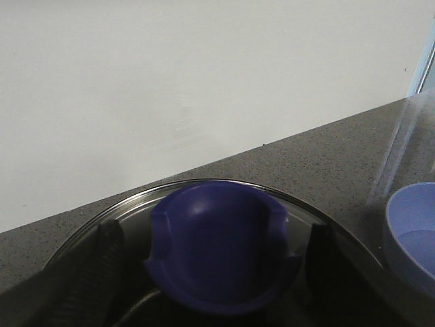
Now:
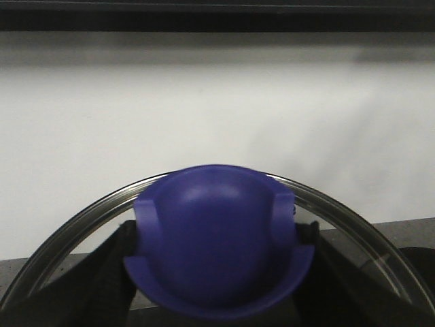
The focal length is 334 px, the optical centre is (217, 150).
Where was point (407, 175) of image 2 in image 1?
[216, 102]
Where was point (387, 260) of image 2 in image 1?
moved
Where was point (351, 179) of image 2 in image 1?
[152, 118]
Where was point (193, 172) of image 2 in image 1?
moved
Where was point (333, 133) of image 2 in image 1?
[104, 61]
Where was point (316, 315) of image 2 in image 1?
on the gripper
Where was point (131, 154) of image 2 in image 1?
out of view
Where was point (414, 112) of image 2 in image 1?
[202, 23]
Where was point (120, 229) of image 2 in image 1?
on the gripper
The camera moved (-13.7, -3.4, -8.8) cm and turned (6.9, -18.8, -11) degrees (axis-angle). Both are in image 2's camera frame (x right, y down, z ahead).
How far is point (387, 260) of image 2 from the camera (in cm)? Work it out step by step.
In image 1: it moved, so can't triangulate
Depth ≈ 19.3 cm
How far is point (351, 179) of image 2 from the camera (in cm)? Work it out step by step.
In image 1: (152, 118)
Lens distortion: small
With the camera's turn undone = (152, 118) rotated by (-6.9, 18.8, 11) degrees = (266, 157)
Shift in x = 266 - 351 = -85 px
Pixels from centre = 266 - 217 = 49 px
Depth = (focal length · move right - pixels from centre · move ahead) / shift = (334 · (-13.7) - 49 · (-8.8)) / (-85) = (-4575.8 - (-431.2)) / (-85) = -4144.6 / (-85) = 48.8 cm
